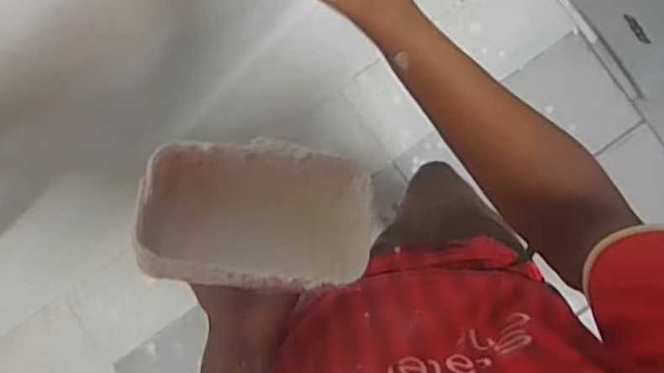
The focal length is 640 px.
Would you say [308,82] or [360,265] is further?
[308,82]

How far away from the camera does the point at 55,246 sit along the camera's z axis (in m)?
1.565

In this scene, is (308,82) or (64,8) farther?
(308,82)

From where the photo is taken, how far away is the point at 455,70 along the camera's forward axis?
428 millimetres

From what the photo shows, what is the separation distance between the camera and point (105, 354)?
163.9cm

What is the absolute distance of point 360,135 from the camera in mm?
1549

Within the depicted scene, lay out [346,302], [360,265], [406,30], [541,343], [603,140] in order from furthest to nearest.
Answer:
1. [603,140]
2. [346,302]
3. [360,265]
4. [406,30]
5. [541,343]

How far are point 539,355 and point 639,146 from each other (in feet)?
4.852

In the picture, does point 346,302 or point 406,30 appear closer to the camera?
point 406,30

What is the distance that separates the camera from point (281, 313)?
1.764 feet

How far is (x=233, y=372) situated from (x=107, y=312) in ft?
3.947

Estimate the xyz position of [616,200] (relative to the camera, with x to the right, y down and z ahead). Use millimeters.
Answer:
(200, 10, 449)

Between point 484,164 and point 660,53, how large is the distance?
1370 millimetres

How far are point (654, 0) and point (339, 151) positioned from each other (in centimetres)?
85.7

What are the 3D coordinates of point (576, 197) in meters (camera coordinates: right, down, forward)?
(0.167, 0.007, 0.438)

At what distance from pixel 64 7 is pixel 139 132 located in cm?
47.1

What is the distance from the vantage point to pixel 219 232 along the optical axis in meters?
0.559

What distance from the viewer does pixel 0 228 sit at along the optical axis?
3.240 feet

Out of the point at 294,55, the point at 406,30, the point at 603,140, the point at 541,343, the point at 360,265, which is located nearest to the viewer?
the point at 541,343

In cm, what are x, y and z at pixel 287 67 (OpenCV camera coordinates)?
(-10.4, -27.6, 148.5)

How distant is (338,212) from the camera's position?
0.545 m

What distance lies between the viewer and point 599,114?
1.654 meters

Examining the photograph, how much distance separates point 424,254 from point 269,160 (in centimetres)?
24.1
